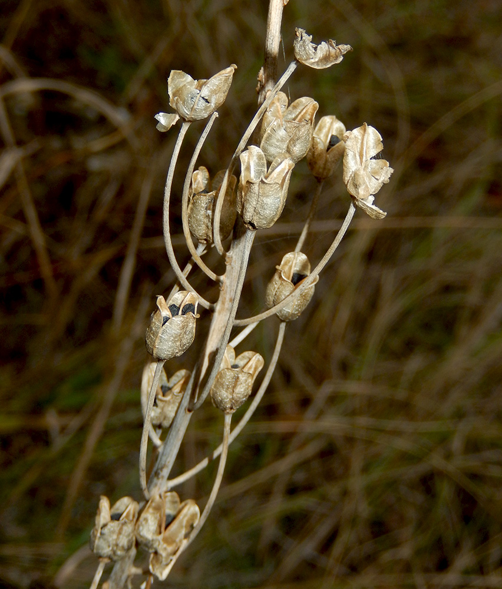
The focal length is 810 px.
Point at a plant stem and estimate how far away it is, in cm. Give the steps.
Pixel: (166, 216)
Opposite edges: (184, 122), (205, 308)
Size in pixels = sqrt((205 - 184)**2 + (308 - 122)**2) = 187 px
Actual size ~ 2.9 cm
Distance from the camera = focal length * actual size / size in pixels = 810 * 2.9 / 187 = 12.6 cm
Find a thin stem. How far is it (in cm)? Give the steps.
Pixel: (241, 149)
Opposite edges: (214, 244), (292, 62)
Size in pixels = sqrt((292 - 214)**2 + (244 - 62)**2) = 198 px
Actual size ~ 2.9 cm
Distance from the camera = focal length * actual size / size in pixels = 810 * 2.9 / 198 = 11.9 cm
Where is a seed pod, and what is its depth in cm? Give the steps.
Pixel: (365, 168)
Opposite edges: (361, 126), (369, 215)
Size in pixels = sqrt((369 - 361)**2 + (215 - 126)**2) = 89 px
Actual size ~ 1.4 cm
Distance from the camera = focal length * actual size / size in pixels = 810 * 1.4 / 89 = 12.7 cm
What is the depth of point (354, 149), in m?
0.126
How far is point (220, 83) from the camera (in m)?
0.126
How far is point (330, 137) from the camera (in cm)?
14.5
